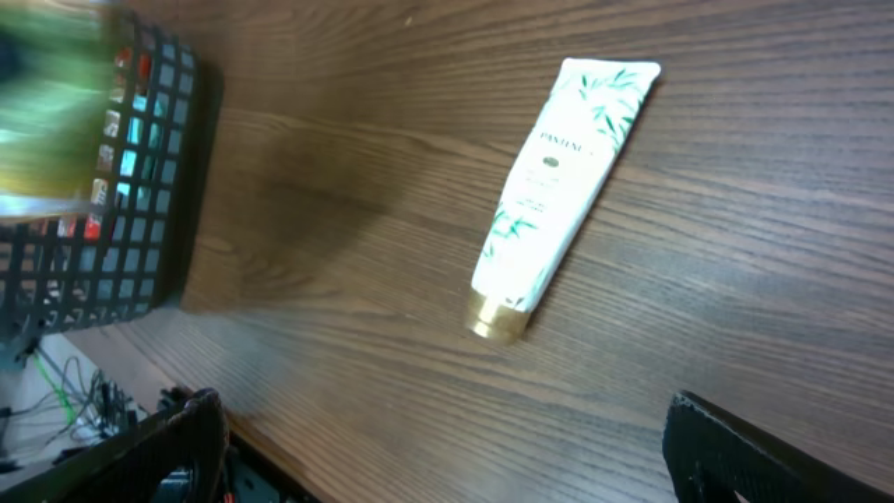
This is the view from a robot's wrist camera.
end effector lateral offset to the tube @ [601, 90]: right 4.2 in
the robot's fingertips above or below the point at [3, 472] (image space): above
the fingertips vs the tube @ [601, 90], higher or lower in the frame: lower
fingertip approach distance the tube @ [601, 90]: 10.2 in
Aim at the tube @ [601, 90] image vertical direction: up
